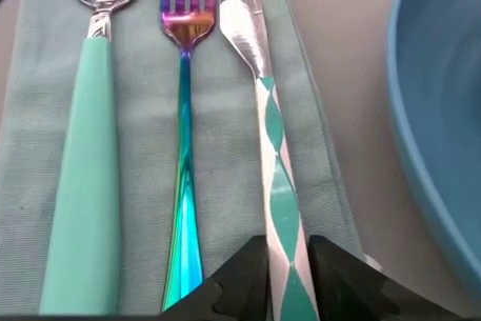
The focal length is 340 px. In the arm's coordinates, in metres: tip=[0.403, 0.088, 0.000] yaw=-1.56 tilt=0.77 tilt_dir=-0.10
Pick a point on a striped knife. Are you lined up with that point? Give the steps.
Striped knife: at (278, 189)
Where the gripper would land, going straight down: (290, 251)
Gap right in the image ≈ -0.006 m
Gap up in the image ≈ 0.016 m
Image right, in the arm's axes = (cos(yaw), sin(yaw)) = (cos(-1.56), sin(-1.56)) = (0.011, -1.000)
Image up, in the arm's axes = (-sin(yaw), cos(yaw)) = (1.000, 0.011)
Move = gap right × image right + gap up × image up = -0.006 × (0.011, -1.000) + 0.016 × (1.000, 0.011) = (0.016, 0.006) m
Goal = tip + move = (0.403, 0.088) + (0.016, 0.006) = (0.419, 0.094) m
Length of the move = √(0.016² + 0.006²) = 0.017 m
Lined up (within 0.02 m)? 0.017 < 0.02, so yes
